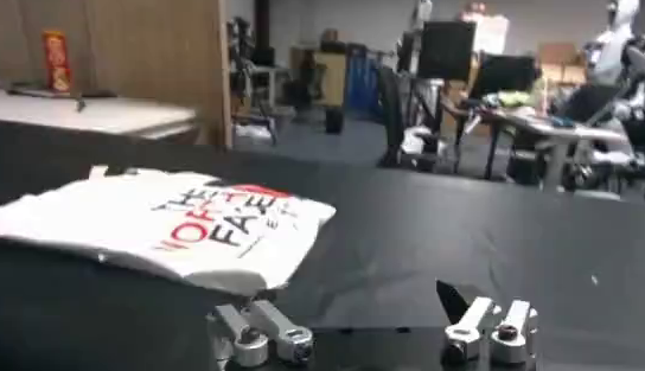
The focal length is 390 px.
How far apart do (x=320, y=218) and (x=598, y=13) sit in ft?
25.81

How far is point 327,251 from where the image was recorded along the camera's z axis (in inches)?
16.21

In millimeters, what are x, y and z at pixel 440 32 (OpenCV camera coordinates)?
(735, -947, 2374)

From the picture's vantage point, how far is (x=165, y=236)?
1.244 ft

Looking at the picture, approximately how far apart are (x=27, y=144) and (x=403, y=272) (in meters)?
0.74

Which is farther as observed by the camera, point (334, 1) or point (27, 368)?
point (334, 1)

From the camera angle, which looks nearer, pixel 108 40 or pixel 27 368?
pixel 27 368

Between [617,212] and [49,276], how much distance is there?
29.55 inches

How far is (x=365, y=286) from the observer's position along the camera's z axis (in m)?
0.35

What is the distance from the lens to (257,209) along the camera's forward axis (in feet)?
1.45

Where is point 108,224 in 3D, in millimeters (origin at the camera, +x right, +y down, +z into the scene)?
(-208, 38, 388)

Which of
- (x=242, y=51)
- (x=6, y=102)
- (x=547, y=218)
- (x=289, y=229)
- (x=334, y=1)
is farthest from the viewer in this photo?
(x=334, y=1)

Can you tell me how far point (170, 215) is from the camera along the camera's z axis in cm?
41.5

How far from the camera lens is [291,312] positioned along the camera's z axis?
30.7cm

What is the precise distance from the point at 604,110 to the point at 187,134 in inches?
68.81

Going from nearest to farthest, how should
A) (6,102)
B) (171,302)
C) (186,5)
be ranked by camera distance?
(171,302)
(6,102)
(186,5)

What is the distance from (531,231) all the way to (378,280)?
0.859ft

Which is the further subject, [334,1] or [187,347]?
[334,1]

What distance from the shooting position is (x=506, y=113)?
2.16 metres

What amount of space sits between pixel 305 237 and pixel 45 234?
0.24m

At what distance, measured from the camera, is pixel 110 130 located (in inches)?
39.80

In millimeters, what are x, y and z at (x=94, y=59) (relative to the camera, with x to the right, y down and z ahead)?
(-945, -521, 1674)

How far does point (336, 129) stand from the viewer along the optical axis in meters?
5.74
